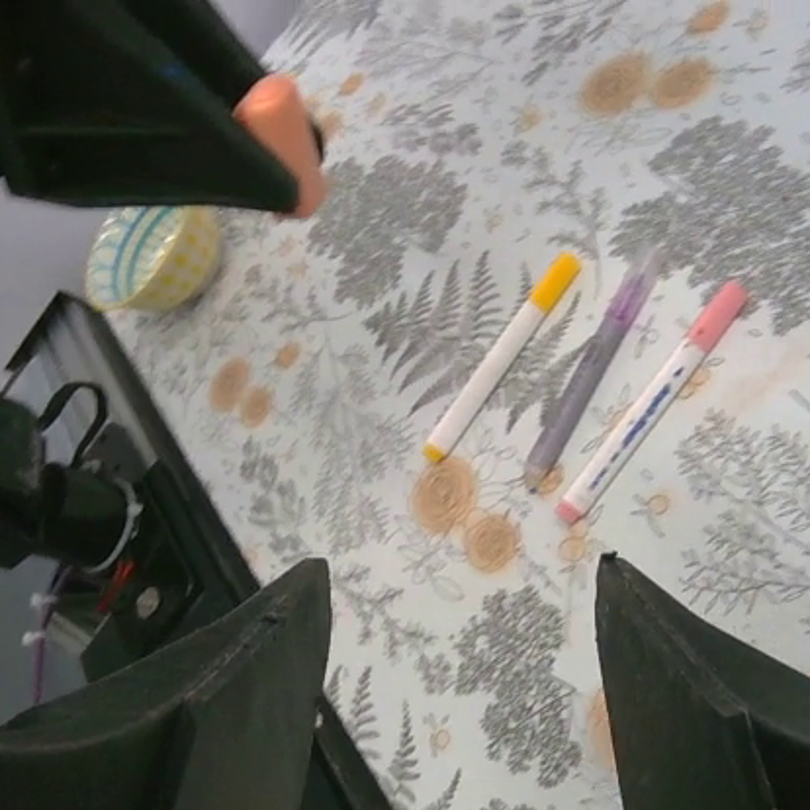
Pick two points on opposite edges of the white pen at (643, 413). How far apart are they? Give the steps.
Actual size ≈ 12.2 cm
Edge pixels: (565, 519), (740, 286)
Size in pixels = √((740 - 565)² + (519 - 286)²) = 291 px
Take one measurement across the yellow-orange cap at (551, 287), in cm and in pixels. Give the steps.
Actual size ≈ 3.0 cm
Edge pixels: (538, 305), (574, 257)
Size in pixels = √((574 - 538)² + (305 - 257)²) = 60 px
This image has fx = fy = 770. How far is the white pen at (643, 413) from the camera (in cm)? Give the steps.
Depth = focal length × actual size / size in pixels = 770 × 12.2 / 291 = 32.3 cm
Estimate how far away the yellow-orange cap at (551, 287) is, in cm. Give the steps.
Depth = focal length × actual size / size in pixels = 770 × 3.0 / 60 = 38.5 cm
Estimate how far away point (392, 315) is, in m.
0.449
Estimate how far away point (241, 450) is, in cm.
48.9
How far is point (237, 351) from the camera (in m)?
0.527
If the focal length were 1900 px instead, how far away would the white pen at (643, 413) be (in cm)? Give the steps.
Depth = focal length × actual size / size in pixels = 1900 × 12.2 / 291 = 79.7 cm
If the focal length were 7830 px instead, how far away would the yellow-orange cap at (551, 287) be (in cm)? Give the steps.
Depth = focal length × actual size / size in pixels = 7830 × 3.0 / 60 = 391.5 cm
